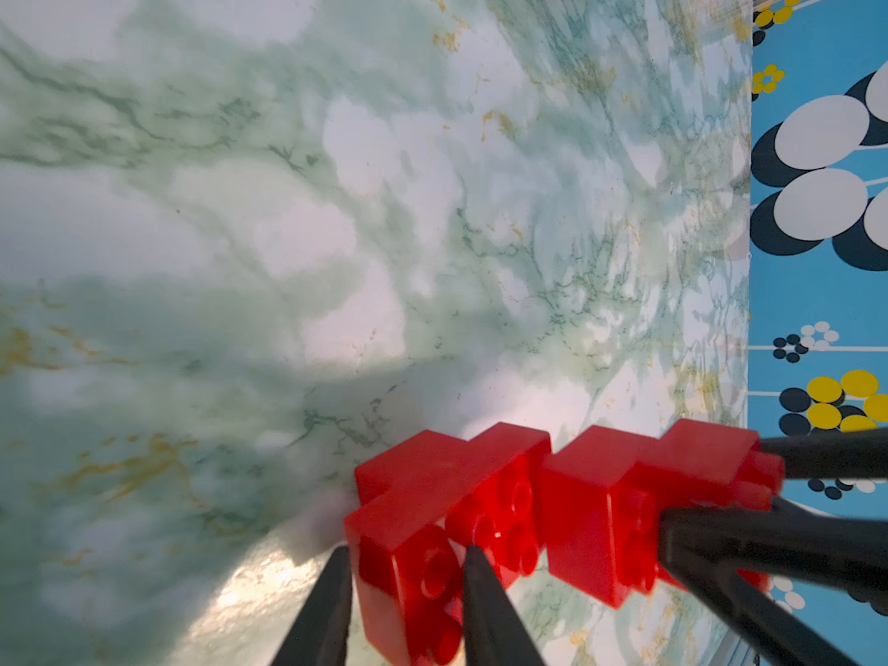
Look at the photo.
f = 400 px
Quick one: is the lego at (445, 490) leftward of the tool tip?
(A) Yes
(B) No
B
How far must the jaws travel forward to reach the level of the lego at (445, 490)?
0.5in
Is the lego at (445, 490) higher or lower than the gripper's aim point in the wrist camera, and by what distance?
up: 0.4in
